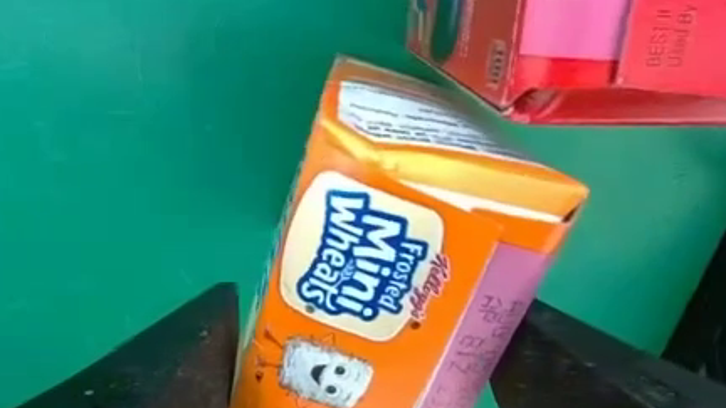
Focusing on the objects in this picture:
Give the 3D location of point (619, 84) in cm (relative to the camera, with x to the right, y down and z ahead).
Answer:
(3.2, -1.5, 7.3)

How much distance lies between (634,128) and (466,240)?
0.454 ft

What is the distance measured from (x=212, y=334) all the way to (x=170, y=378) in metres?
0.017

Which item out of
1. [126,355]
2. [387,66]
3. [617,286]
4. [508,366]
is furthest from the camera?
[617,286]

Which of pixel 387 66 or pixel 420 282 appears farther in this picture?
pixel 387 66

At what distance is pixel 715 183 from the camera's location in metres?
0.196

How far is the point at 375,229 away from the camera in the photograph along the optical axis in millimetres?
80

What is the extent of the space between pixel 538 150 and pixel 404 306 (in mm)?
130

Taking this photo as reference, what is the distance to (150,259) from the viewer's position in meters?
0.219

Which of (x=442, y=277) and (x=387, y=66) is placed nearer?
(x=442, y=277)

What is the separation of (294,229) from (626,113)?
49mm

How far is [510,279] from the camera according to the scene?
8.4 centimetres

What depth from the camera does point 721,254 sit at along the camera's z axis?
20.4 centimetres

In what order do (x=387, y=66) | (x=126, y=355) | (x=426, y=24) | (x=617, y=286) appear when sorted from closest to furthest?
(x=126, y=355), (x=426, y=24), (x=387, y=66), (x=617, y=286)

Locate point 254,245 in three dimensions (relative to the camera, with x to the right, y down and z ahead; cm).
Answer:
(-4.3, 1.7, 21.4)

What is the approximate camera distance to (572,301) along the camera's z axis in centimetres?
21.4

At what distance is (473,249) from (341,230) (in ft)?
0.063

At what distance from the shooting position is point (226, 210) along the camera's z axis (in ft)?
0.689

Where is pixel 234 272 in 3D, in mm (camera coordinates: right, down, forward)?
(-52, 28, 219)

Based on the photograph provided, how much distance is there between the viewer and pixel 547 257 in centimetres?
8.4

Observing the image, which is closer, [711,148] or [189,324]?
[189,324]

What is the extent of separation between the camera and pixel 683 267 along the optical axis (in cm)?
20.7

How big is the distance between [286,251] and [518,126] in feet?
0.436
